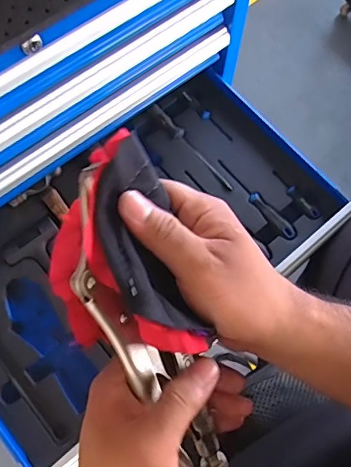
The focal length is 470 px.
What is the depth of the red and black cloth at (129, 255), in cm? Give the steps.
Edges: (119, 129), (197, 353)
True size ≈ 13.5 cm
Size in pixels = √((197 − 119)² + (353 − 129)²) = 237 px
Distance from the camera = focal length × true size / size in pixels = 470 × 13.5 / 237 = 26.8 cm
